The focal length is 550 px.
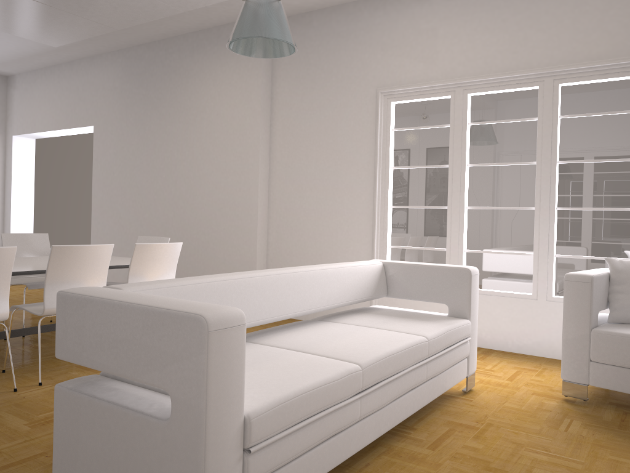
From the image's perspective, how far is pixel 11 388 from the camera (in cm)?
352

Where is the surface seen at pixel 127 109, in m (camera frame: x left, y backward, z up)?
(2.64, -7.69, 1.63)

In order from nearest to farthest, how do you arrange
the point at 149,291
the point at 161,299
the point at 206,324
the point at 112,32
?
the point at 206,324, the point at 161,299, the point at 149,291, the point at 112,32

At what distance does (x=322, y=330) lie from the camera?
3034 mm

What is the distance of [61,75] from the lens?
861 cm

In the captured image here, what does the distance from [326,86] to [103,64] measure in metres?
3.87

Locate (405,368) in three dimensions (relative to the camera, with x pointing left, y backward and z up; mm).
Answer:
(-461, -2769, -728)

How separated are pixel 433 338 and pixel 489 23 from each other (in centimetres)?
333

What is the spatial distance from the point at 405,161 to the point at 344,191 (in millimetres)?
743

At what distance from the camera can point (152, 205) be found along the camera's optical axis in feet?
24.2

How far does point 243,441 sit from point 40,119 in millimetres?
8680

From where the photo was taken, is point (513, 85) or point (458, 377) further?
point (513, 85)

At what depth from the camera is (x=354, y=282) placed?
358cm

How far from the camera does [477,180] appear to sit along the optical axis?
5147mm

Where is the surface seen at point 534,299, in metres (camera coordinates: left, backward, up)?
(-1.94, -4.81, -0.65)

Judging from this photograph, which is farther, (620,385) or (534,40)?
(534,40)

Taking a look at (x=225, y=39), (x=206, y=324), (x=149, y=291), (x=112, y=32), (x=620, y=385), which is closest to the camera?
(x=206, y=324)

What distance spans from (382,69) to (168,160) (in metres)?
3.15

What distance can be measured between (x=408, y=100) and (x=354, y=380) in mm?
3796

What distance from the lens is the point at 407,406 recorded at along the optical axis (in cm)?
283

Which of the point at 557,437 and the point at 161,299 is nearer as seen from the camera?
the point at 161,299

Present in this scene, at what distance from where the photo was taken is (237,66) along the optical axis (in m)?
6.54

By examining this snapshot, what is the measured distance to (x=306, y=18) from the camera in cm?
620
